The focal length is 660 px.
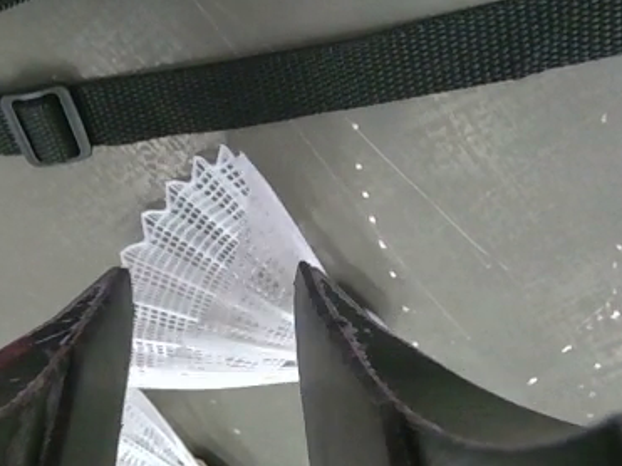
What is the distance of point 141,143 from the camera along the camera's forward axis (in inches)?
6.91

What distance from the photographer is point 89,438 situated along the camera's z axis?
0.102 m

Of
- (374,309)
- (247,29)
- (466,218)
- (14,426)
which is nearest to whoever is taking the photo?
(14,426)

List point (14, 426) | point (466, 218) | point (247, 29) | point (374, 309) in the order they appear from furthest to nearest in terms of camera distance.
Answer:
point (374, 309) > point (466, 218) > point (247, 29) > point (14, 426)

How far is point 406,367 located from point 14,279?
0.160 metres

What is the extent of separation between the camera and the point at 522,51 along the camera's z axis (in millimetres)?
154

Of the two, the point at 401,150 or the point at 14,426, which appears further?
the point at 401,150

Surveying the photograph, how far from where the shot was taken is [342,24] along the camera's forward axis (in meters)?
0.153

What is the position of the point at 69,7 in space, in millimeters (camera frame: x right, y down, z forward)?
(-60, -56, 154)

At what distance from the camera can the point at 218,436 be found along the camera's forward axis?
243mm

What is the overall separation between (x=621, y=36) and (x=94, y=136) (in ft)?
0.428

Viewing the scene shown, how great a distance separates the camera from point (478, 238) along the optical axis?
0.186 meters

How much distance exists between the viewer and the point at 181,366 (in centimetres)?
17.4

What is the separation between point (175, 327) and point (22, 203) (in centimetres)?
6.4

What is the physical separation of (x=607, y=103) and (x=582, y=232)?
0.121 feet

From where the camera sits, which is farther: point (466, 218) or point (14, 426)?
point (466, 218)

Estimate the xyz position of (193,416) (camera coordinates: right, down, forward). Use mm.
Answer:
(-43, 66, 238)

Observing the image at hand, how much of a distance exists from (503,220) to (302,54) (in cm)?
7.0

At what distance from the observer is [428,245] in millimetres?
188

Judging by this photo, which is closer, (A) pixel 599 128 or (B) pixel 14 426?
(B) pixel 14 426

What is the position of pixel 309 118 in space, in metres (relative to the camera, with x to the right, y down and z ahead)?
(-0.001, -0.030, 0.168)

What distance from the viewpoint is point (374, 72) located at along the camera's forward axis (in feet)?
0.523

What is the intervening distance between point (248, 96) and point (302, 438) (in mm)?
132
